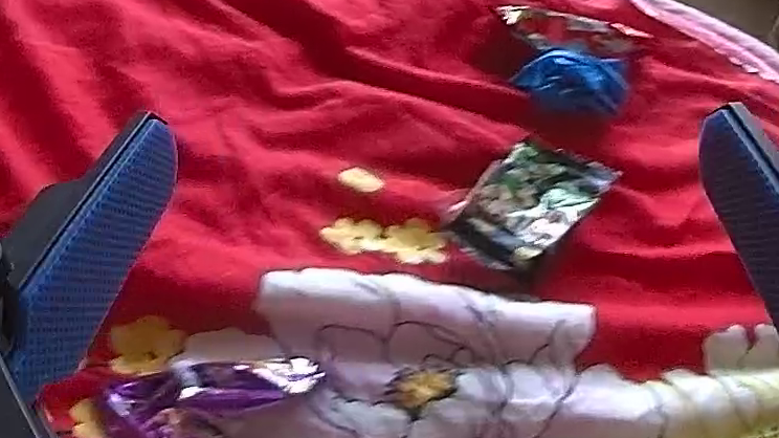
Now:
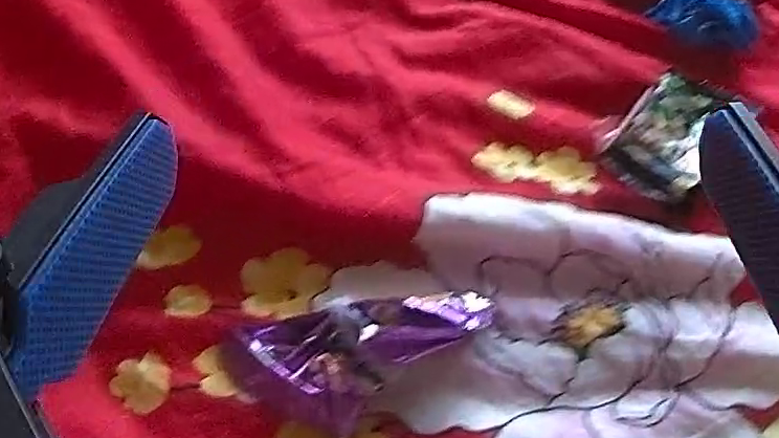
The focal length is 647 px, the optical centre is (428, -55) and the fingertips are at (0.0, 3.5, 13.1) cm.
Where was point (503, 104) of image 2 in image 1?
[354, 179]
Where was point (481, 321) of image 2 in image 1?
[306, 384]
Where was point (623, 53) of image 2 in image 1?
[482, 123]
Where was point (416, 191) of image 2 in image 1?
[260, 265]
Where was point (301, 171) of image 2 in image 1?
[155, 248]
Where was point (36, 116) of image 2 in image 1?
out of view
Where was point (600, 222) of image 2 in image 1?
[435, 293]
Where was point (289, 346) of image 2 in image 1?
[142, 400]
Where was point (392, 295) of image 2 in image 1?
[232, 359]
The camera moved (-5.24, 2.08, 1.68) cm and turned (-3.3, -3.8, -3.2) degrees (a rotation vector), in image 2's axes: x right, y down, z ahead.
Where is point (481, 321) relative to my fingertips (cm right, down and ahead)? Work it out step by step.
Match in image 1: (306, 384)
Lens distortion: too large to triangulate
Depth: about 16.7 cm
Right of the camera: about 1.6 cm
Down from the camera: about 11.1 cm
From the fingertips = (right, down, depth) - fingertips = (1.6, 11.1, 16.7) - (0.0, 3.5, 13.1) = (1.6, 7.6, 3.6) cm
Would closing now pinch that exact spot? no
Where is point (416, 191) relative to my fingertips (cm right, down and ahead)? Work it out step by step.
Match in image 1: (260, 265)
Lens distortion: too large to triangulate
Depth: about 21.3 cm
Right of the camera: about -0.4 cm
Down from the camera: about 8.5 cm
From the fingertips = (right, down, depth) - fingertips = (-0.4, 8.5, 21.3) - (0.0, 3.5, 13.1) = (-0.4, 5.0, 8.2) cm
Would closing now pinch that exact spot? no
